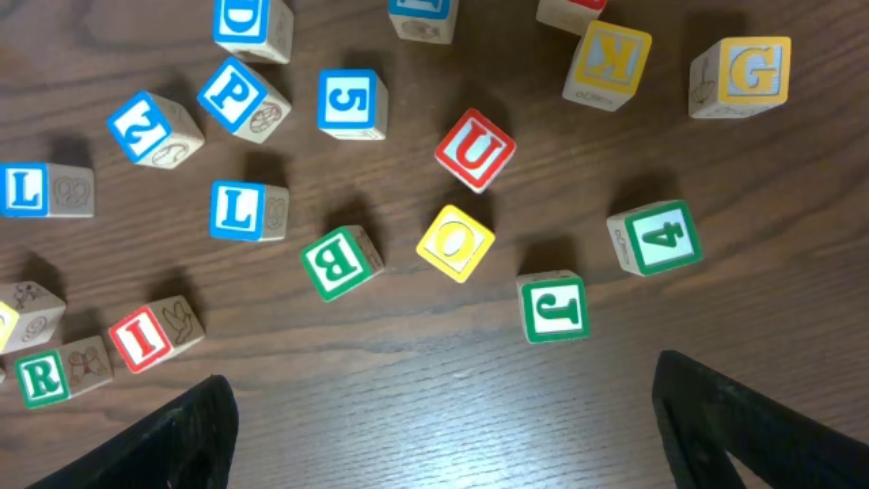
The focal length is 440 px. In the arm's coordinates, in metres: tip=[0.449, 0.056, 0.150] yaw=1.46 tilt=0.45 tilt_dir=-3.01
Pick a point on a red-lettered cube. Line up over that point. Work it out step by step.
Red-lettered cube: pixel (475, 151)
Where the gripper would land: (462, 306)
Error right in the picture ≈ 0.008 m
Error up in the picture ≈ 0.081 m
Picture right, in the arm's axes = (cos(yaw), sin(yaw)) = (cos(1.46), sin(1.46)) = (0.111, 0.994)
Picture up, in the arm's axes = (-sin(yaw), cos(yaw)) = (-0.994, 0.111)
Move = error right × picture right + error up × picture up = 0.008 × (0.111, 0.994) + 0.081 × (-0.994, 0.111) = (-0.080, 0.017) m
Goal = tip + move = (0.449, 0.056) + (-0.080, 0.017) = (0.369, 0.073) m
Distance to move = √((-0.080)² + 0.017²) = 0.082 m
Lined up before the move (within 0.02 m)? 0.082 ≥ 0.02, so no
